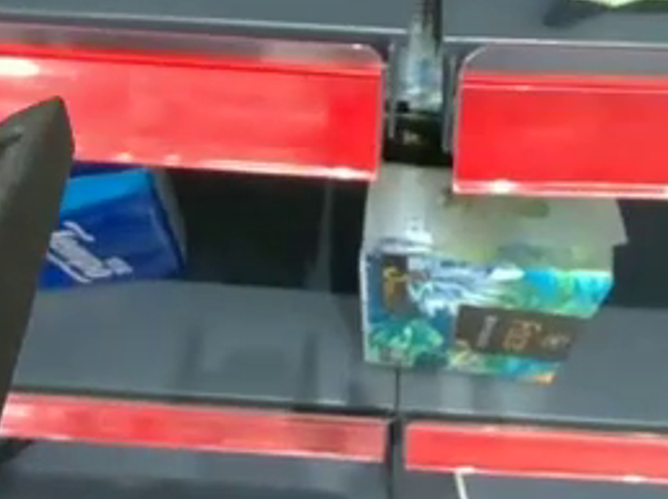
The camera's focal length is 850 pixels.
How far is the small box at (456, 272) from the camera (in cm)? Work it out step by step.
Physical span: about 13.9 cm
Endpoints: (363, 261), (610, 290)
Span in the image = sqrt((610 - 363)^2 + (290 - 261)^2) = 249 px
Depth = focal length * physical span / span in the image = 850 * 13.9 / 249 = 47.4 cm
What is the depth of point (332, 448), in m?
0.64
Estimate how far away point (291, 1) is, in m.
0.26
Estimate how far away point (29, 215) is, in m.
0.11
